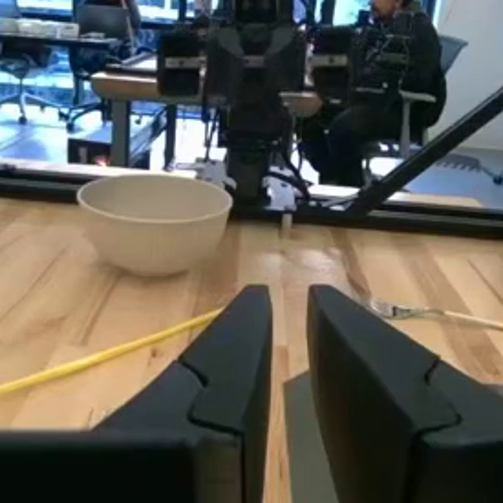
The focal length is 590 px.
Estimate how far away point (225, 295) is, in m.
0.56
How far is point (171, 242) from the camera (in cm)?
54.7
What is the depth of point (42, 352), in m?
0.45
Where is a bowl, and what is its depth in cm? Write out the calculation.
Pixel: (154, 236)
Endpoints: (86, 224), (225, 224)
Span in the image = 225 - 86 = 139 px
Physical span: about 13.0 cm
Distance from the camera = focal length * physical span / span in the image = 590 * 13.0 / 139 = 55.2 cm
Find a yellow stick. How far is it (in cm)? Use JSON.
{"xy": [97, 359], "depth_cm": 43.8}
